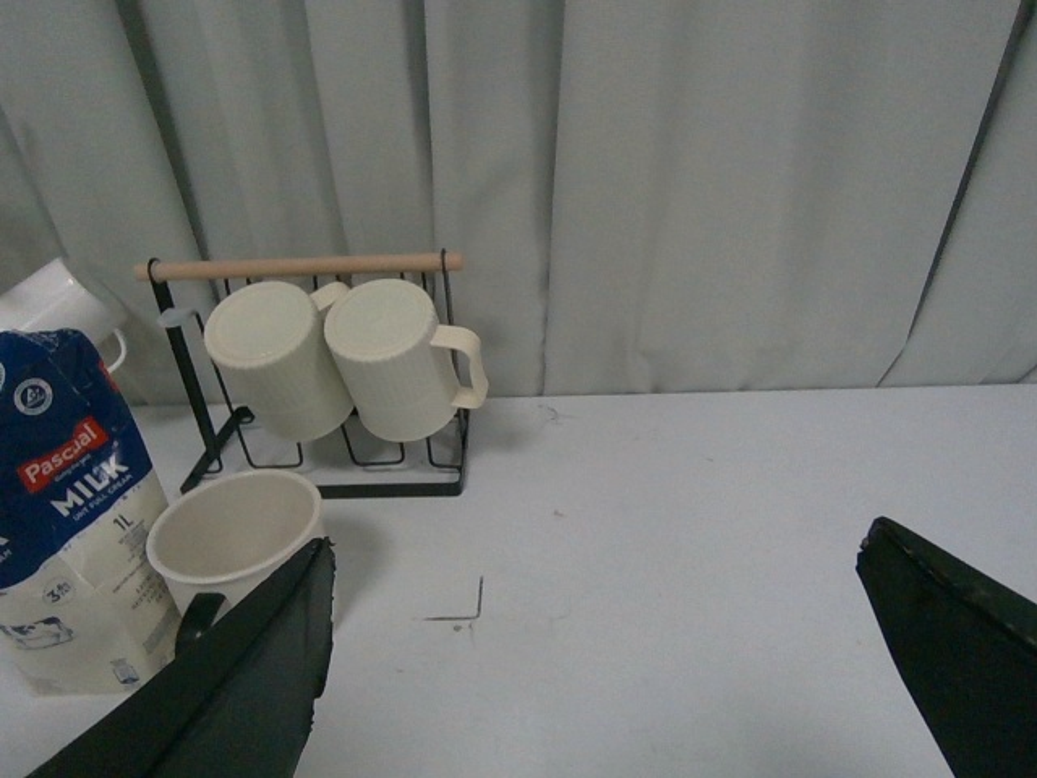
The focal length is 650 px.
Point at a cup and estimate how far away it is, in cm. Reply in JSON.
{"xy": [391, 344], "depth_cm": 41.7}
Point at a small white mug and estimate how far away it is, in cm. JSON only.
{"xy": [232, 530], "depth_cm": 41.4}
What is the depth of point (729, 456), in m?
0.550
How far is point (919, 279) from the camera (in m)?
0.547
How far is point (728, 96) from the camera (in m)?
0.464
